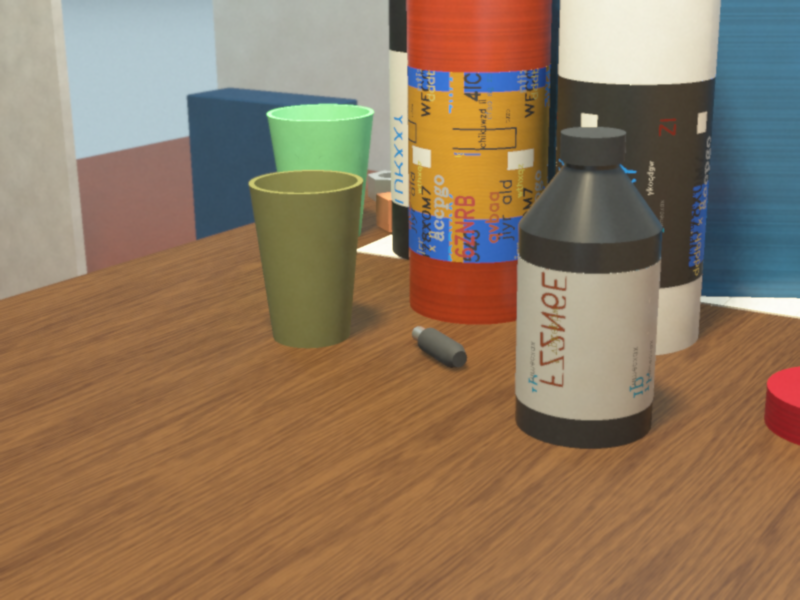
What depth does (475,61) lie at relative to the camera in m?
0.70

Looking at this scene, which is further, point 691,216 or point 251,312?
point 251,312

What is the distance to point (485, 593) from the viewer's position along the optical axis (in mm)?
450

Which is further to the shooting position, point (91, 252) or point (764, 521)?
point (91, 252)

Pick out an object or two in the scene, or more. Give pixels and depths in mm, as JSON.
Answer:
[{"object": "plug", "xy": [440, 347], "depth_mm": 673}, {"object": "cup", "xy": [308, 252], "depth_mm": 684}]

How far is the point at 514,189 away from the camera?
724mm

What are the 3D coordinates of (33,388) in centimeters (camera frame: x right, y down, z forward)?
(-19.9, 4.8, 65.3)

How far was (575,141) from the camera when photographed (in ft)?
1.80

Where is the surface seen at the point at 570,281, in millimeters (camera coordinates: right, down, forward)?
(78, -8, 547)

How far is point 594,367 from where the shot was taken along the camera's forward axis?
0.56 meters

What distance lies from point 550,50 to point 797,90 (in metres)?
0.16

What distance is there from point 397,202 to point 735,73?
259 mm

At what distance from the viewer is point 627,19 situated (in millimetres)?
634

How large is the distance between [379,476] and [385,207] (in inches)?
17.49

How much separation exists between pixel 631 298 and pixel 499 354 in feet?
0.51

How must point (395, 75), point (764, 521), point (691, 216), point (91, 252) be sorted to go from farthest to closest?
point (91, 252)
point (395, 75)
point (691, 216)
point (764, 521)

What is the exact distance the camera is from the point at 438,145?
28.34 inches

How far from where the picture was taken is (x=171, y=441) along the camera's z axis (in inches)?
23.01
